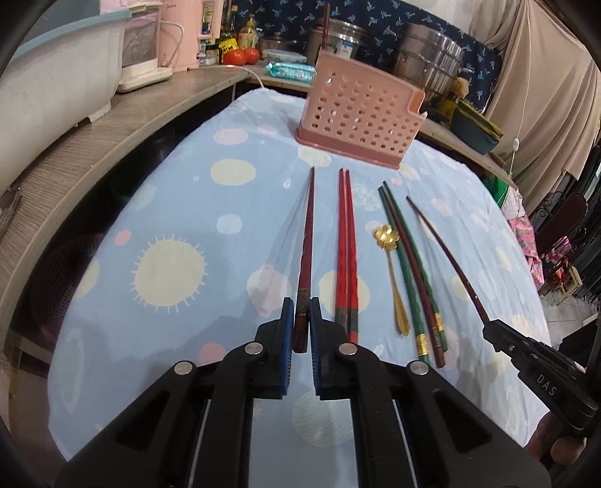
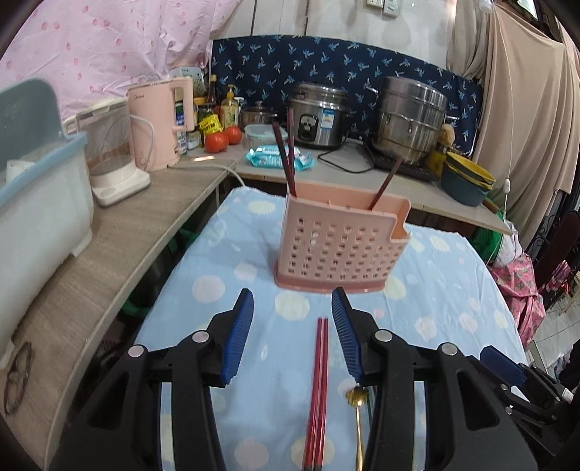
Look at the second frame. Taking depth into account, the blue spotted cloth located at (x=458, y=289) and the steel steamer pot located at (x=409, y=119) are 578 mm apart.
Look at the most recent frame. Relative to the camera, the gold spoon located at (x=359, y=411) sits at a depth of 196 mm.
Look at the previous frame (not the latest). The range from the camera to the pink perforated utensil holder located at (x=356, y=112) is 282 mm.
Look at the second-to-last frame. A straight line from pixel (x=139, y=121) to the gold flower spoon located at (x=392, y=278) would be 363 mm long.
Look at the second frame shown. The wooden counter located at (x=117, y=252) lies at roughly 280 mm from the camera.
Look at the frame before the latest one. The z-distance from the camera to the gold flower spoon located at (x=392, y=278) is 211 mm.
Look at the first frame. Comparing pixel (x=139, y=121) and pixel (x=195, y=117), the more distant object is pixel (x=195, y=117).
